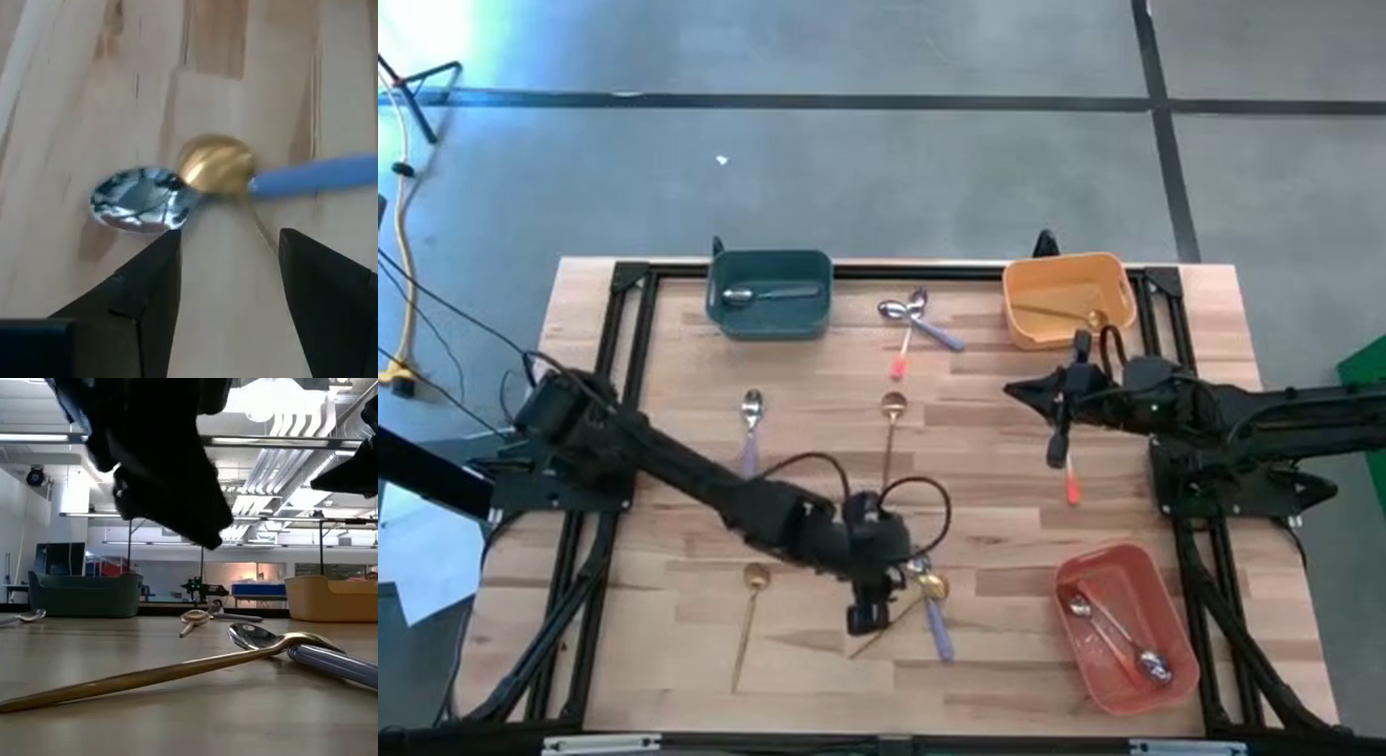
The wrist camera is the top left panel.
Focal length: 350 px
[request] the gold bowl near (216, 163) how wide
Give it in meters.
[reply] 0.038 meters
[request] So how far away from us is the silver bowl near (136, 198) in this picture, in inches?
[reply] 6.4 inches
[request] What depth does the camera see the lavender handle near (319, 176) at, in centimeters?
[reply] 18.7 centimeters
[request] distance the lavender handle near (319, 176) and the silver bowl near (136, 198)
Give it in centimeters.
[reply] 9.6 centimeters
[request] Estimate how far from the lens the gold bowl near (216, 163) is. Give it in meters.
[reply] 0.176 meters
